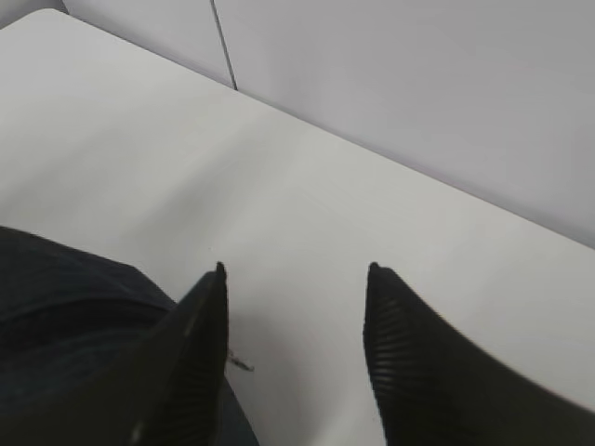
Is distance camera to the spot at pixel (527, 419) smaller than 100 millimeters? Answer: yes
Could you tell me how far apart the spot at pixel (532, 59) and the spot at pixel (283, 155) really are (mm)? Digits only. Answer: 214
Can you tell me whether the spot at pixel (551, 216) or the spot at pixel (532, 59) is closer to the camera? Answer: spot at pixel (532, 59)
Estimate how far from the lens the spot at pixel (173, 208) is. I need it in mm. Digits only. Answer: 390
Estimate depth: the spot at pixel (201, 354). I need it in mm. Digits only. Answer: 93
